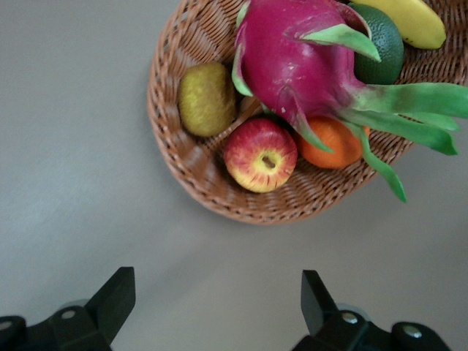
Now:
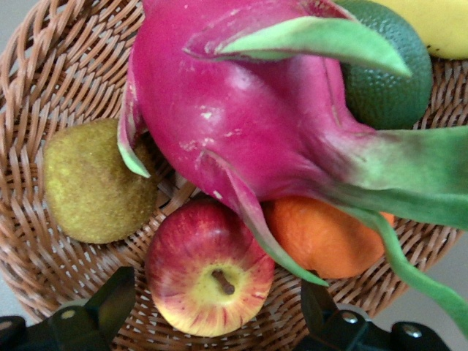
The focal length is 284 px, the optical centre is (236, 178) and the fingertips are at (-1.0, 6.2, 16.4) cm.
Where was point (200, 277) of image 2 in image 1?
[258, 156]
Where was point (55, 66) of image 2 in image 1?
[192, 28]
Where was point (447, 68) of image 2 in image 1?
[418, 53]
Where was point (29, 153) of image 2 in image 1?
[172, 79]
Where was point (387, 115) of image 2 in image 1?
[374, 78]
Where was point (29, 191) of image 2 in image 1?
[170, 101]
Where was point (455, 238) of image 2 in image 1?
[400, 155]
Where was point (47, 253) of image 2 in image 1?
[176, 136]
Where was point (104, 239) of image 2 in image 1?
[210, 132]
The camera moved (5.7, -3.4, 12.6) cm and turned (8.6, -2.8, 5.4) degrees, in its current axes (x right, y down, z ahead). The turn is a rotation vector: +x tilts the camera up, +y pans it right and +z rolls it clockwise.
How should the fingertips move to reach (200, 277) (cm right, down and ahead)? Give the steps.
Same point in image 1: (258, 156)
Lens distortion: small
Without the rotation = (258, 156) rotated by (-8.6, 2.8, -5.4) degrees = (272, 196)
Parallax in y = 196 − 277 = -81 px
Pixels from centre = 196 − 178 = 18 px
Depth = (focal length × move down − pixels from centre × move ahead) / parallax = (284 × (-3.4) − 18 × 12.6) / (-81) = (-965.6 − 226.8) / (-81) = -1192.4 / (-81) = 14.7 cm
Right of the camera = (x − centre x) × depth / focal length = (200 − 236) × 14.7 / 284 = -1.9 cm
Down from the camera = (y − centre y) × depth / focal length = (277 − 178) × 14.7 / 284 = 5.1 cm
Offset = (right, down, depth) − fingertips = (-1.9, 5.1, 14.7) − (-1.0, 6.2, 16.4) = (-0.9, -1.1, -1.7) cm
If I closed now, would that point be between the fingertips? maybe
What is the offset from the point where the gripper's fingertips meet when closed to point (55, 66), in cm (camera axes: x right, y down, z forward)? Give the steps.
Same point in image 1: (192, 28)
Lens distortion: small
Without the rotation = (192, 28) rotated by (-8.6, 2.8, -5.4) degrees = (197, 83)
Parallax in x = 197 − 55 = 142 px
Pixels from centre = 197 − 236 = -39 px
Depth = (focal length × move right − pixels from centre × move ahead) / parallax = (284 × 5.7 − (-39) × 12.6) / 142 = (1618.8 − (-491.4)) / 142 = 2110.2 / 142 = 14.9 cm
Right of the camera = (x − centre x) × depth / focal length = (55 − 236) × 14.9 / 284 = -9.5 cm
Down from the camera = (y − centre y) × depth / focal length = (66 − 178) × 14.9 / 284 = -5.9 cm
Offset = (right, down, depth) − fingertips = (-9.5, -5.9, 14.9) − (-1.0, 6.2, 16.4) = (-8.5, -12.1, -1.5) cm
If I closed now, would that point be between the fingertips? no
